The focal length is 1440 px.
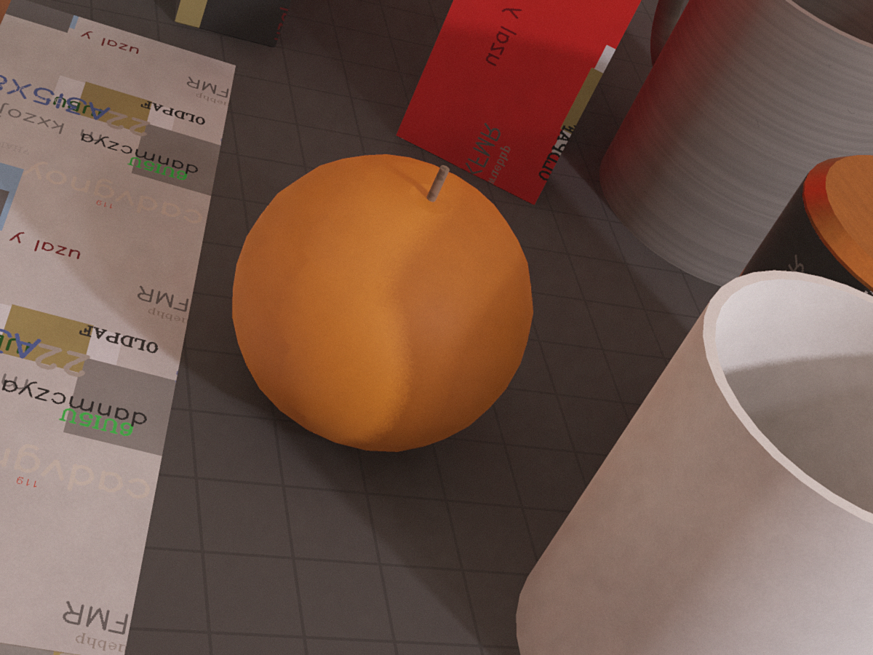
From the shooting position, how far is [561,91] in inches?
19.59

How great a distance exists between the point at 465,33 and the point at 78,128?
135 millimetres

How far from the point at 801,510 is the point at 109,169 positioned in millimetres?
255

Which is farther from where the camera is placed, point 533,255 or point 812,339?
point 533,255

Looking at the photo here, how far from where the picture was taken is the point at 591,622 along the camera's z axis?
0.346 m

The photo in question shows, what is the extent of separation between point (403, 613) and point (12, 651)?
0.144 m

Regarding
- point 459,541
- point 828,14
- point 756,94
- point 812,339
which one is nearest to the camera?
point 812,339

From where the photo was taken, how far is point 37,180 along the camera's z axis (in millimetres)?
439

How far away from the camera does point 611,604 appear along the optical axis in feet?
1.113

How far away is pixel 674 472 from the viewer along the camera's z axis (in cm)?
31.8

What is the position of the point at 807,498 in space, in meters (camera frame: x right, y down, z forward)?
(0.076, 0.035, 0.293)

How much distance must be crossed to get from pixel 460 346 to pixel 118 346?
102 mm

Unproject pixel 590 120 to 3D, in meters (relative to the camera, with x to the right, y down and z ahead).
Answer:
(0.063, -0.085, 0.588)

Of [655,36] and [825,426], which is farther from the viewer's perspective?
[655,36]

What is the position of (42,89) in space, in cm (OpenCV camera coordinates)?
(-13.0, -7.8, 47.2)

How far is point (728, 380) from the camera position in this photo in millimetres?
370

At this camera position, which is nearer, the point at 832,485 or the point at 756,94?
the point at 832,485

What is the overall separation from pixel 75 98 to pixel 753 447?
10.83 inches

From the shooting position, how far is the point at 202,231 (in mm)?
449

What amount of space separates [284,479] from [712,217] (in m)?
0.207

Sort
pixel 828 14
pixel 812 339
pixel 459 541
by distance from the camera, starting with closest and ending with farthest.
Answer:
pixel 812 339 → pixel 459 541 → pixel 828 14

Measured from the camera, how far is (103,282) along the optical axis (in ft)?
1.369

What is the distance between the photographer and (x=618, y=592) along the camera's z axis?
337 millimetres
